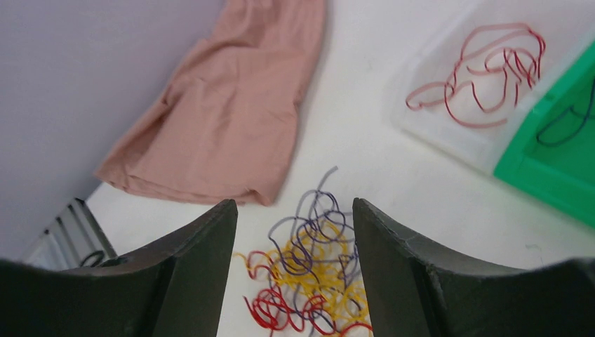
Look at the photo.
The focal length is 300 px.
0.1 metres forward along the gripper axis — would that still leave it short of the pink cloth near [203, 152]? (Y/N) Y
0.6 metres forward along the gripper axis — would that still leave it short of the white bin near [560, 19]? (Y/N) N
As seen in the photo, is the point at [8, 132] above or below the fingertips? The point at [8, 132] appears above the fingertips in the photo.
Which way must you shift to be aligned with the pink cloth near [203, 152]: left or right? Relative to the end effector, the pink cloth near [203, 152] falls on the left.
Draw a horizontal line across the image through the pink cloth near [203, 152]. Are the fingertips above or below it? In the image, the fingertips are below the pink cloth near [203, 152].
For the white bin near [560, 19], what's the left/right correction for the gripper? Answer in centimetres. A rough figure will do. Relative to the jaws, the side-to-side position of the white bin near [560, 19] is 31 centimetres to the right.
